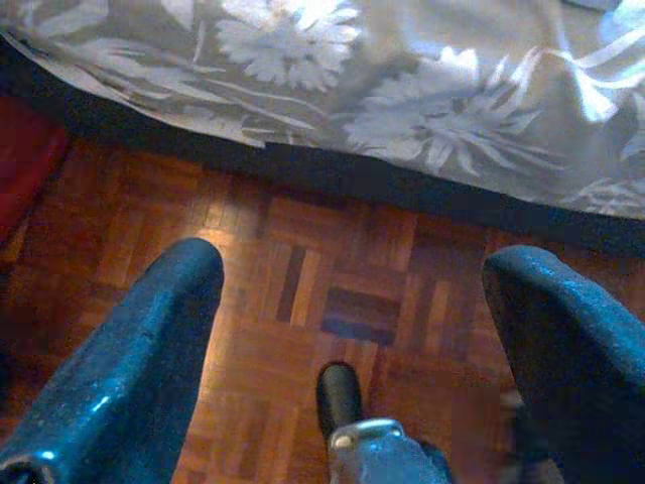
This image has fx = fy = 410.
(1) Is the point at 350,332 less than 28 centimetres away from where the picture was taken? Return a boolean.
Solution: False
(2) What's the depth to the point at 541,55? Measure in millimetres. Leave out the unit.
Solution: 302
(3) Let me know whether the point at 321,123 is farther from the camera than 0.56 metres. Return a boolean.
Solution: False
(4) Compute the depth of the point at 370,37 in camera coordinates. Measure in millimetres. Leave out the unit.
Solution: 304
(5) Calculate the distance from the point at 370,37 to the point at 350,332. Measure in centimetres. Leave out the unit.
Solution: 48.2
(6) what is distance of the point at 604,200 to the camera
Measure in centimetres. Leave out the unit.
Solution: 44.8
